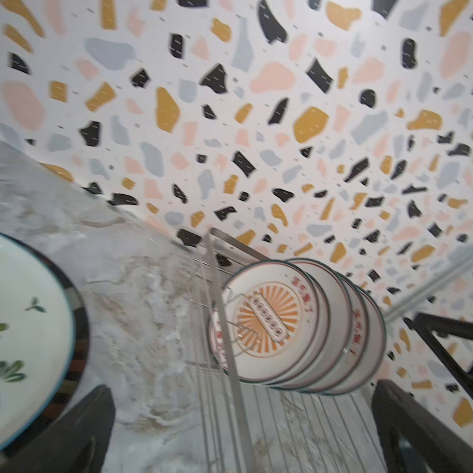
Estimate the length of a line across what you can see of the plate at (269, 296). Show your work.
Physical span ≈ 16.5 cm
Edge pixels: (263, 261), (284, 373)
Span in pixels = √((284 - 263)² + (373 - 261)²) = 114 px
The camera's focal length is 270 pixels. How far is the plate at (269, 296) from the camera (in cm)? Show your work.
Depth = focal length × physical span / span in pixels = 270 × 16.5 / 114 = 39.1 cm
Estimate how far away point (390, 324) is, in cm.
85.9
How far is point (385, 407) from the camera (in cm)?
8.7
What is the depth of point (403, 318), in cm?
84.0
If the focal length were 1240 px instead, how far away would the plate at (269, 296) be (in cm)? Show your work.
Depth = focal length × physical span / span in pixels = 1240 × 16.5 / 114 = 179.5 cm
